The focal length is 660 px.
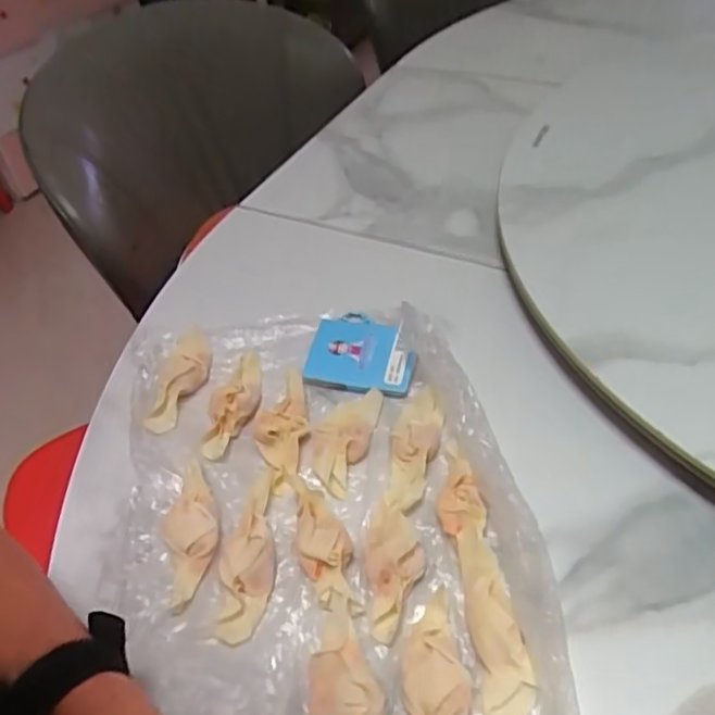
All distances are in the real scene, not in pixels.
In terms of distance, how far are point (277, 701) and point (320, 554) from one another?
0.073 meters

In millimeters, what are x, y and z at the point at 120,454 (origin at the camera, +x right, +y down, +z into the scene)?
(-157, 64, 435)

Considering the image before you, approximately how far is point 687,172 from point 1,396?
187.0 centimetres

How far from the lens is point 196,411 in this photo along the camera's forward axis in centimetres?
46.1

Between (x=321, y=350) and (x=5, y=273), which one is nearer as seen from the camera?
(x=321, y=350)

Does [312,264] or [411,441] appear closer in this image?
[411,441]

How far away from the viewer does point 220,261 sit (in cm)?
76.6

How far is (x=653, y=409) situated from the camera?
44.6cm

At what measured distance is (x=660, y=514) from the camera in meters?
0.380

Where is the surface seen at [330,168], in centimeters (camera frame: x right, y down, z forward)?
(-2.8, -20.0, 69.9)

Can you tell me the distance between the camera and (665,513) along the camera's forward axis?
38.1cm

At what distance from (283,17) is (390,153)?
0.568 metres

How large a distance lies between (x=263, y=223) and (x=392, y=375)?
0.284 metres

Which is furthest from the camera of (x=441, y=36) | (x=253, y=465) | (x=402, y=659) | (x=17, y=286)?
(x=17, y=286)

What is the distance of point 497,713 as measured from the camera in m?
0.304

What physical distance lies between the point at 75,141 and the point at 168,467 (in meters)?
0.508

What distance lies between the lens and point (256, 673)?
0.333m

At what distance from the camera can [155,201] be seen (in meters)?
1.020

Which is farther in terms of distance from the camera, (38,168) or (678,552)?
(38,168)

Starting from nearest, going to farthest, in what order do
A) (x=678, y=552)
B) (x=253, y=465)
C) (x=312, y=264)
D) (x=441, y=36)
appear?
(x=678, y=552) < (x=253, y=465) < (x=312, y=264) < (x=441, y=36)

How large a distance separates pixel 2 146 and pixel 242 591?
2071mm

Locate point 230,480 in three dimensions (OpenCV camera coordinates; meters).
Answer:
(-0.079, 0.077, 0.413)

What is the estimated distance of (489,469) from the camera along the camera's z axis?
37.8 centimetres
